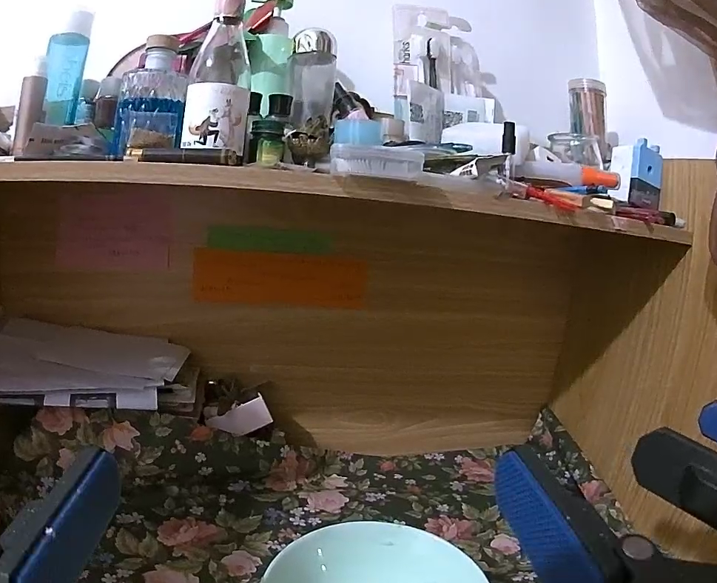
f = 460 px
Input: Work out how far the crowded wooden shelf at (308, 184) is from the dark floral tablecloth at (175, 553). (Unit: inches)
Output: ~13.5 inches
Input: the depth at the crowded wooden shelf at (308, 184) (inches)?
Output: ~12.0 inches
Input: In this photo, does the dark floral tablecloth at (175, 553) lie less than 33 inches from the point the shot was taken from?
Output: yes
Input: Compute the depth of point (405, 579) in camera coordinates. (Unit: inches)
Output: ~10.7 inches
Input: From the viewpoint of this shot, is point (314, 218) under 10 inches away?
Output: no
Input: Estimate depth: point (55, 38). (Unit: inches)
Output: ~12.4 inches
